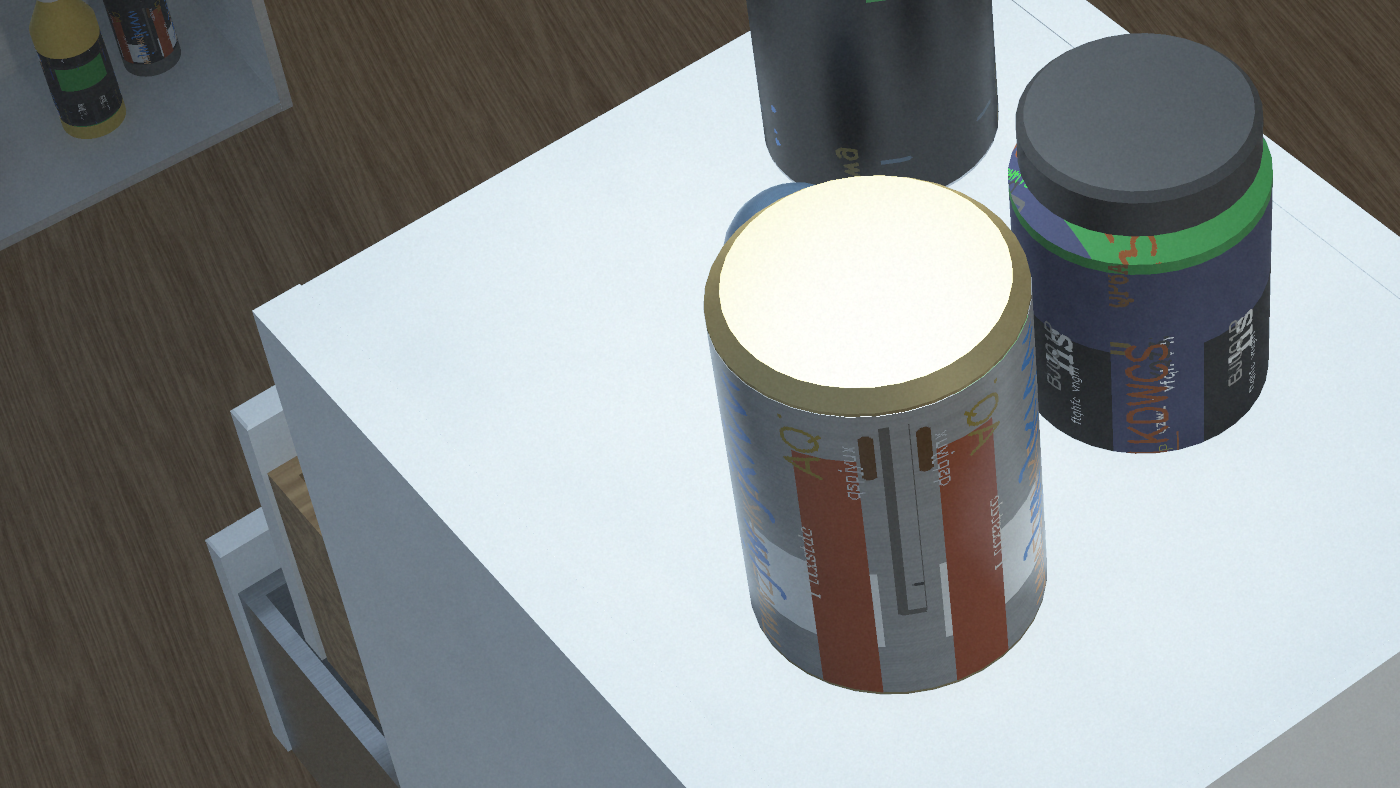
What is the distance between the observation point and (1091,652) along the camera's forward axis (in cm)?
79.5

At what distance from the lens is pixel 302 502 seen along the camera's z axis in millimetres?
1111

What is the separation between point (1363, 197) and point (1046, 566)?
198.7cm

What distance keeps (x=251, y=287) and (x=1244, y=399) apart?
2042 millimetres

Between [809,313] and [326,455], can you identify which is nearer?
[809,313]

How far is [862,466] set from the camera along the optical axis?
726 millimetres

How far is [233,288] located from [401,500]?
6.427 ft

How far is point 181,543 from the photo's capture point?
2.614m

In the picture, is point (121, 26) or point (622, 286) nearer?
point (622, 286)

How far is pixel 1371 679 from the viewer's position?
78.4 cm

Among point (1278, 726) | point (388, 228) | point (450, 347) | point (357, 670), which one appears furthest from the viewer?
point (388, 228)

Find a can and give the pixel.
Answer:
(882, 430)

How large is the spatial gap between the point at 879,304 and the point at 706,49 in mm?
2228

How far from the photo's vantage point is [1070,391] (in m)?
0.820

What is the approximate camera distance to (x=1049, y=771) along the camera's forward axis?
773mm

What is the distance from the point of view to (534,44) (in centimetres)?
296.8

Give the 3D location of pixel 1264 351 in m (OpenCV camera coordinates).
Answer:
(0.143, -0.011, 0.828)

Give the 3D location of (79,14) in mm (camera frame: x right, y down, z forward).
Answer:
(-540, -331, 2853)
